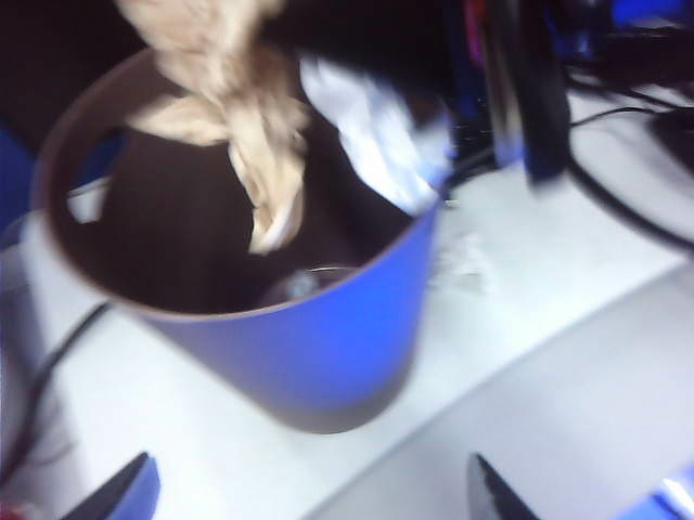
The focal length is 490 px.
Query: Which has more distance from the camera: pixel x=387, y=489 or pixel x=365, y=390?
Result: pixel x=387, y=489
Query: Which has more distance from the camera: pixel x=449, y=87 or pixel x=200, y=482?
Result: pixel x=200, y=482
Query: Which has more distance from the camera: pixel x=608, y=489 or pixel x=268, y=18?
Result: pixel x=608, y=489
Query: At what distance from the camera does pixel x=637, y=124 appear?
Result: roughly 0.554 meters
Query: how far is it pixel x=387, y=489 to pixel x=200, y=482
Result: roughly 0.157 meters
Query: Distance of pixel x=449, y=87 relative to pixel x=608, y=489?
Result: roughly 0.390 meters
